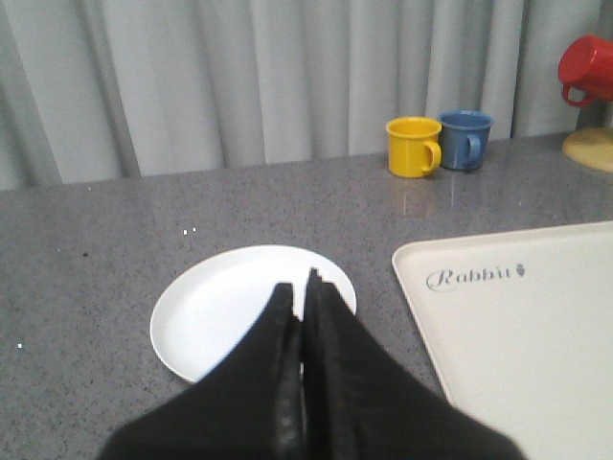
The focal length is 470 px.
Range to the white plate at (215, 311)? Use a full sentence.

The range from the camera to the white plate at (215, 311) is 456 mm.

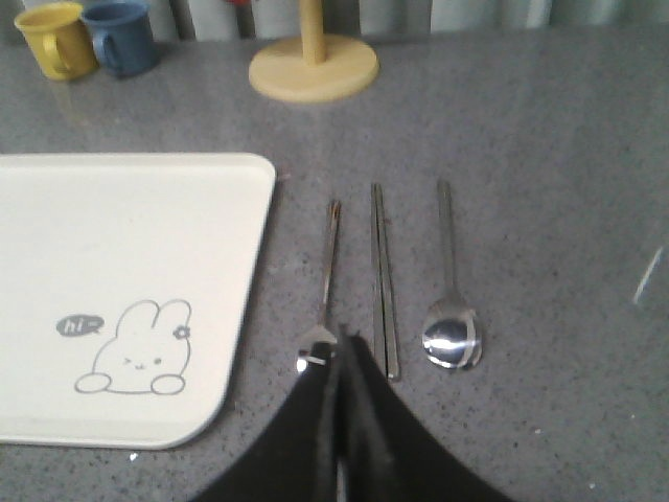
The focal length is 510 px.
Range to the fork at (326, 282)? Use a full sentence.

The range from the camera to the fork at (326, 282) is 363 mm.

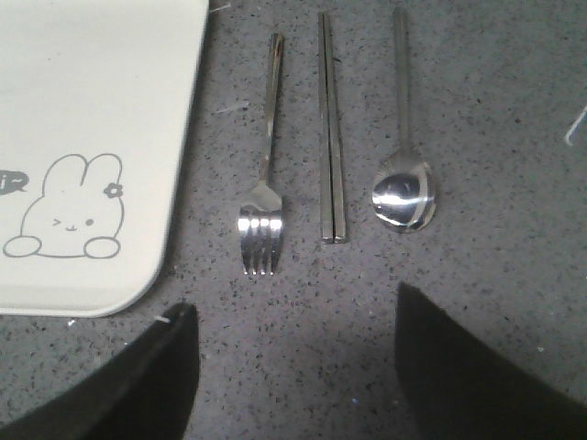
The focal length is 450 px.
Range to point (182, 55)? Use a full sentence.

The range from the camera to point (182, 55) is 326 mm.

